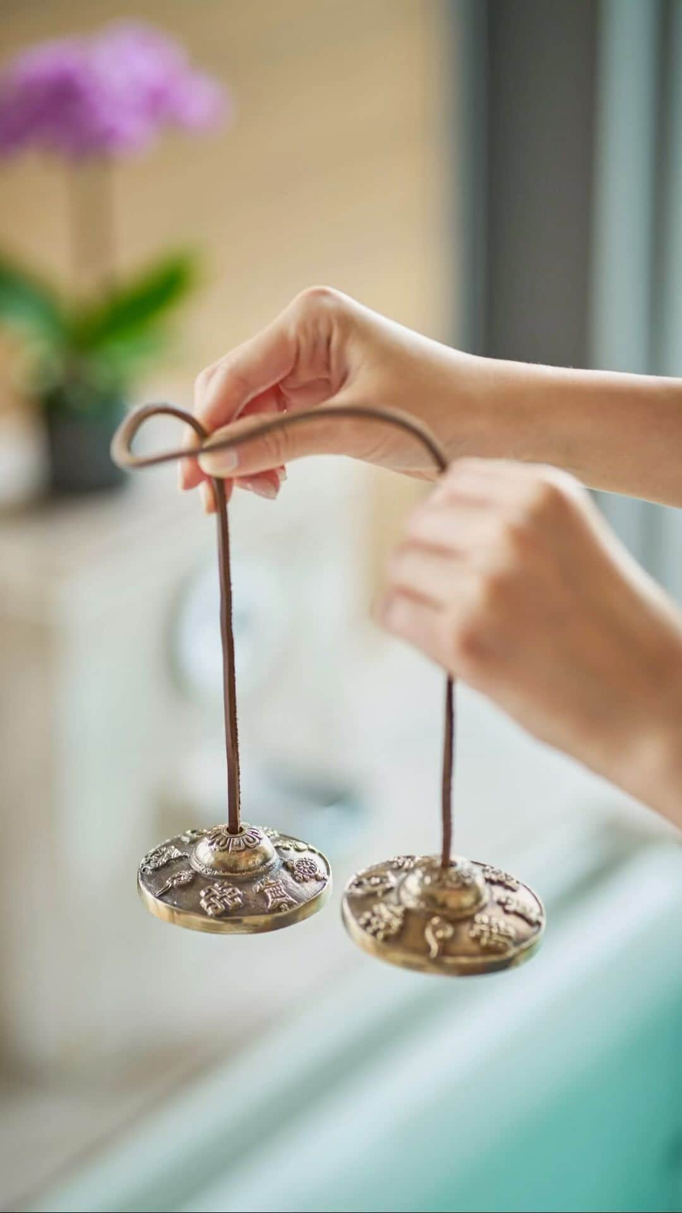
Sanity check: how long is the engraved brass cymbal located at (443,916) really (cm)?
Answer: 7.0 centimeters.
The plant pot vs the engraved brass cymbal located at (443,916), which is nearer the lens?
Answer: The engraved brass cymbal.
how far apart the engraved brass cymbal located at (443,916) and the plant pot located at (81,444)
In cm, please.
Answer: 90.5 centimeters.
